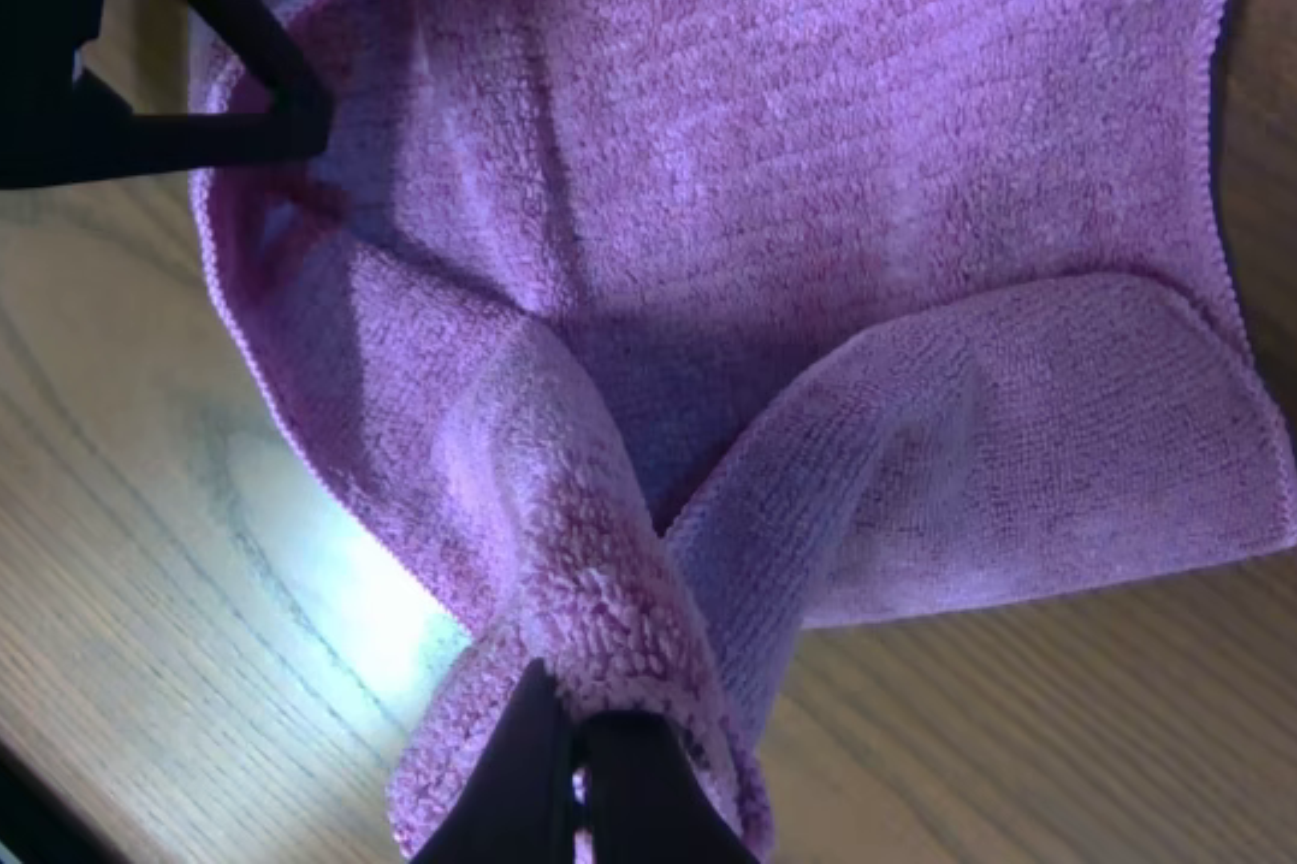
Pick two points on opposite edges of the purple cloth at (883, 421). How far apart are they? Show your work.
Physical size ≈ 22.7 cm
Edges: (284, 426), (1280, 419)
Apparent size = √((1280 - 284)² + (426 - 419)²) = 996 px
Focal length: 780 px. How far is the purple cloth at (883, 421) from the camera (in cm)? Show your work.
Depth = focal length · physical size / apparent size = 780 · 22.7 / 996 = 17.8 cm
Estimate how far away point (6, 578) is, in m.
0.28
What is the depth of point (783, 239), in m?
0.18
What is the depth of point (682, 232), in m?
0.18
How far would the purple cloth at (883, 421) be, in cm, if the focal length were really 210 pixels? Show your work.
Depth = focal length · physical size / apparent size = 210 · 22.7 / 996 = 4.8 cm
